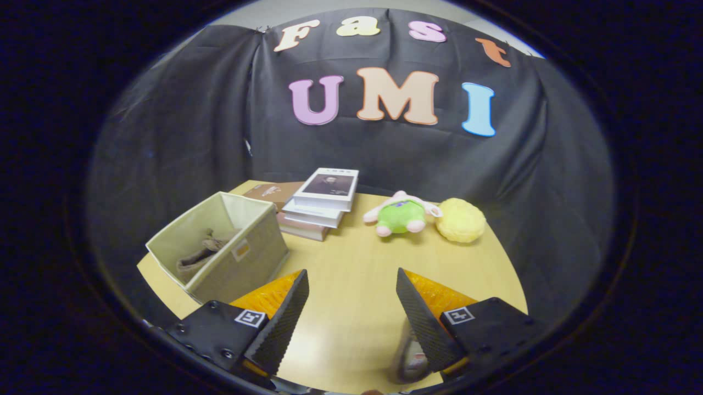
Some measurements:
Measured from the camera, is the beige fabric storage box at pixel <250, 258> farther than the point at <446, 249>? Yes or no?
No
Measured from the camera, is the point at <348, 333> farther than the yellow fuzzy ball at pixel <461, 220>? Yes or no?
No
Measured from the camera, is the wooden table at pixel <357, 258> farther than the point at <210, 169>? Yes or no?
No
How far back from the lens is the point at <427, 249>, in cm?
That's 45.2 centimetres.
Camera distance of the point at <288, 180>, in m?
1.046 metres or so.
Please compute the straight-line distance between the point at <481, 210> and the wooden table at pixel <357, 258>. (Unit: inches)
About 30.0 inches.
